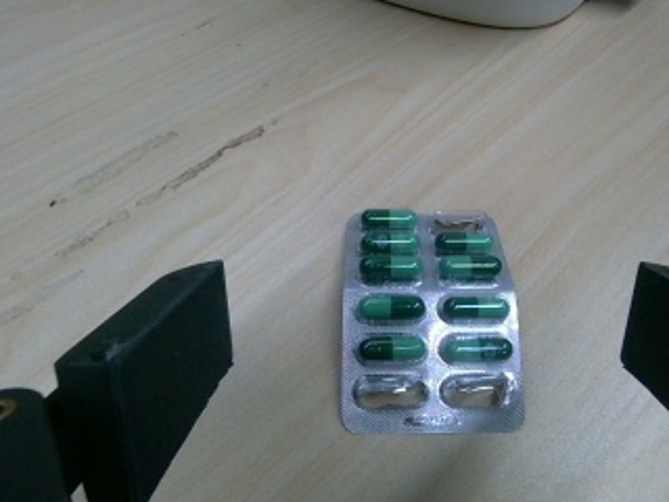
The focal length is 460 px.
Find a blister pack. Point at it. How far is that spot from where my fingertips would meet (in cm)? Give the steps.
Where the fingertips would meet: at (425, 281), depth ~ 11.4 cm
Blister pack: at (431, 379), depth ~ 14.7 cm
Forward = object depth - fingertip depth = 14.7 - 11.4 = 3.3 cm
Right of the fingertips ~ 0.5 cm
Down from the fingertips ~ 3.4 cm
Distance = sqrt(forward**2 + right**2 + down**2) = sqrt(3.3**2 + 0.5**2 + 3.4**2) = 4.8 cm
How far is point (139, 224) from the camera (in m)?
0.174
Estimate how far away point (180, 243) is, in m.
0.171
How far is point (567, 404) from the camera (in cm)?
15.0
